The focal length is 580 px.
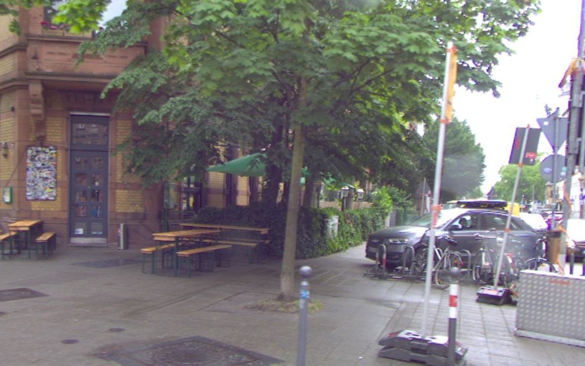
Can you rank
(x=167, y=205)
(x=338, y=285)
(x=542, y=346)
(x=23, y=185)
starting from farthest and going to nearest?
(x=167, y=205), (x=23, y=185), (x=338, y=285), (x=542, y=346)

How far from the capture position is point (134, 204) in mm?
15843

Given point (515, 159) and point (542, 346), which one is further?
point (515, 159)

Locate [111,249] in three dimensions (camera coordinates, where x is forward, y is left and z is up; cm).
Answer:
(1454, 469, -164)

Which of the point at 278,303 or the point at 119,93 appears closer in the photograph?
the point at 278,303

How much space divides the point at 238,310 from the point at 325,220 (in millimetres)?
10040

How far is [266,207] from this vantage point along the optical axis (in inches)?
607

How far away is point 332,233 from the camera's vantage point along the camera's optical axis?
17.9m

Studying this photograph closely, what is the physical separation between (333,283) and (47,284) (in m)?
5.08

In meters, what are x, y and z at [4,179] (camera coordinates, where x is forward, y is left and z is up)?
(15.34, 8.03, 0.13)

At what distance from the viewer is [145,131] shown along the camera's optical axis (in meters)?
13.7

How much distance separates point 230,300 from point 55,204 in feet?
28.7

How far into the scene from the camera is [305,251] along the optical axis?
15523 mm

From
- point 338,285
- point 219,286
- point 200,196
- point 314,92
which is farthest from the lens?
point 200,196

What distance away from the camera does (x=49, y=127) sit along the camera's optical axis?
15.2 meters

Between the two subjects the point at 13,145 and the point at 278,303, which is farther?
the point at 13,145

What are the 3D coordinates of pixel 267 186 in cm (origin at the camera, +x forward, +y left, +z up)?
(1564, 71, -11)

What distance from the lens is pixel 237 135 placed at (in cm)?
1081

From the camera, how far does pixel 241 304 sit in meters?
8.21

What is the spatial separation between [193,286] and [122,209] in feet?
22.9

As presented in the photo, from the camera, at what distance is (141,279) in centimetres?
998

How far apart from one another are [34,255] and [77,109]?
4.43m

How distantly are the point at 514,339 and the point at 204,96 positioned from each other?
715cm
